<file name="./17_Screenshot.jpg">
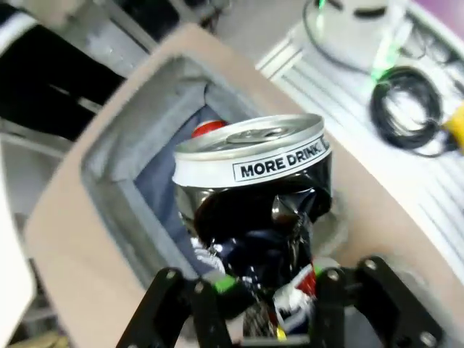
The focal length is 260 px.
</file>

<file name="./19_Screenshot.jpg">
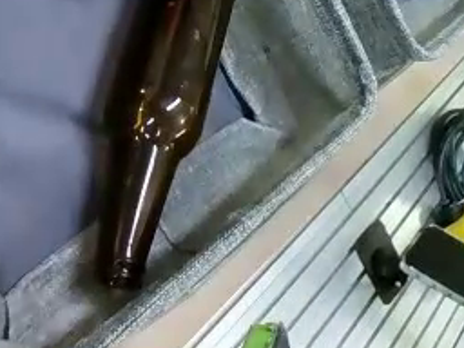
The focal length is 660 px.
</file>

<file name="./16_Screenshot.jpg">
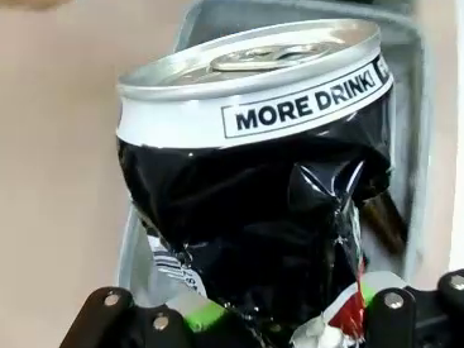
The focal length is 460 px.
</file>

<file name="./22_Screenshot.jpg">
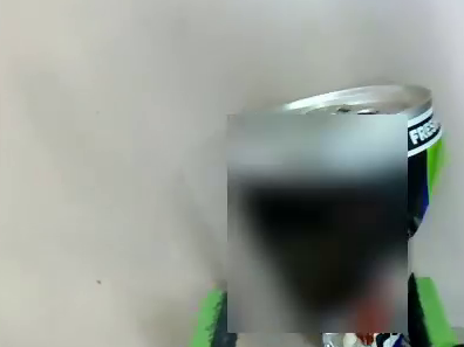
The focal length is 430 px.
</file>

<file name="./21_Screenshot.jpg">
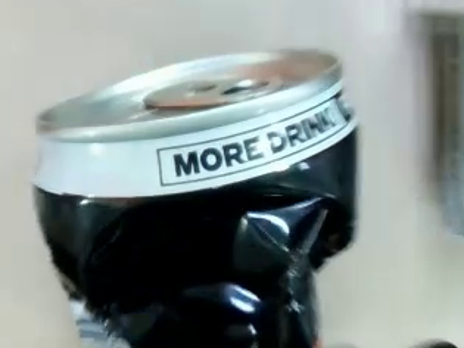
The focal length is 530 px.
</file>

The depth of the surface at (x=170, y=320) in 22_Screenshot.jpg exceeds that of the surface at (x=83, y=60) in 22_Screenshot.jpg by 3.8 cm.
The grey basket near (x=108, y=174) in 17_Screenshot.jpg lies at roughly 36.1 cm from the camera.
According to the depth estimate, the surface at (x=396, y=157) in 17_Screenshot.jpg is 40.5 cm from the camera.
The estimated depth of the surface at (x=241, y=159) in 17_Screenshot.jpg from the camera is 9.4 cm.
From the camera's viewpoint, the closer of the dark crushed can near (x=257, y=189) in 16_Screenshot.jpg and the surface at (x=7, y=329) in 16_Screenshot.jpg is the dark crushed can near (x=257, y=189) in 16_Screenshot.jpg.
